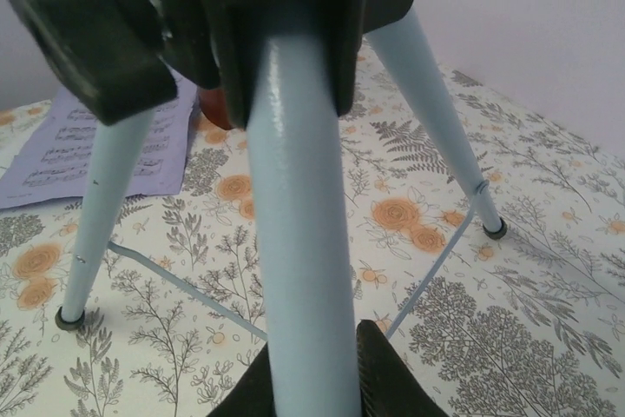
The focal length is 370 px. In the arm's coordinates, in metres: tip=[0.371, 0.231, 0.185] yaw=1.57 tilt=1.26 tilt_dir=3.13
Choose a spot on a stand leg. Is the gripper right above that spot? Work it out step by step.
Stand leg: at (293, 122)
Spot straight below the gripper: (332, 344)
Error right in the picture ≈ -0.005 m
Error up in the picture ≈ 0.005 m
Picture right, in the arm's axes = (cos(yaw), sin(yaw)) = (cos(1.57), sin(1.57)) = (0.001, 1.000)
Picture up, in the arm's axes = (-sin(yaw), cos(yaw)) = (-1.000, 0.001)
Move = error right × picture right + error up × picture up = -0.005 × (0.001, 1.000) + 0.005 × (-1.000, 0.001) = (-0.005, -0.005) m
Goal = tip + move = (0.371, 0.231) + (-0.005, -0.005) = (0.366, 0.226) m
Distance to move = √((-0.005)² + (-0.005)²) = 0.007 m
Lined up (within 0.02 m)? 0.007 < 0.02, so yes
